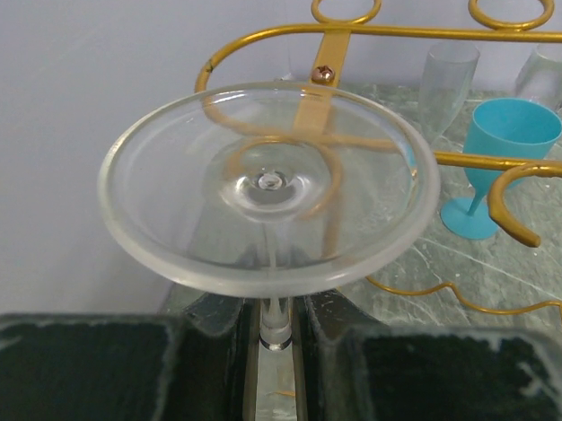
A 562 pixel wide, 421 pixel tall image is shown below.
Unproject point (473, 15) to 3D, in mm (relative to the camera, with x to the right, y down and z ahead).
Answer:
(85, -86, 154)

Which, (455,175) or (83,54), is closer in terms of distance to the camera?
(83,54)

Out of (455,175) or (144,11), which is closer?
(144,11)

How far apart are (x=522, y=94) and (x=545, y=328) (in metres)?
0.30

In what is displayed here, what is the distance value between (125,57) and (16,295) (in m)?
0.22

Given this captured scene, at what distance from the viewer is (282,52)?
768 millimetres

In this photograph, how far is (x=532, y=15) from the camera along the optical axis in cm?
61.0

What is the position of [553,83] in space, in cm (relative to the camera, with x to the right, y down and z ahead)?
(34.7, -16.1, 44.2)

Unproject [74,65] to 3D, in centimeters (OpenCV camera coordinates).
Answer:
(-15.9, -11.2, 26.9)

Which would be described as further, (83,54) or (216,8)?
(216,8)

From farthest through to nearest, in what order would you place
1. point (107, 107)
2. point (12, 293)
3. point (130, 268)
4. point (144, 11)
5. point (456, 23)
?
1. point (456, 23)
2. point (130, 268)
3. point (144, 11)
4. point (107, 107)
5. point (12, 293)

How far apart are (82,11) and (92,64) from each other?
38 millimetres

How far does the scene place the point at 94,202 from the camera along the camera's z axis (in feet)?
1.03

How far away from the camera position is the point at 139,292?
1.322 feet

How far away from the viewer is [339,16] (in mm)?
697

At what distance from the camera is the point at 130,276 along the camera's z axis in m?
0.39

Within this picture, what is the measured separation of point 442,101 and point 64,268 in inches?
16.94

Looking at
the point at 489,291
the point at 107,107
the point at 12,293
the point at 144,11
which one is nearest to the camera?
the point at 12,293

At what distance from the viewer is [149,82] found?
0.36 m

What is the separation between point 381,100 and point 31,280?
0.64 metres

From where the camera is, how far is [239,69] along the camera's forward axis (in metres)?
0.58

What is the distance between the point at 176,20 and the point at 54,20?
0.536 ft

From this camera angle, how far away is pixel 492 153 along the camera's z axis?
36.8cm
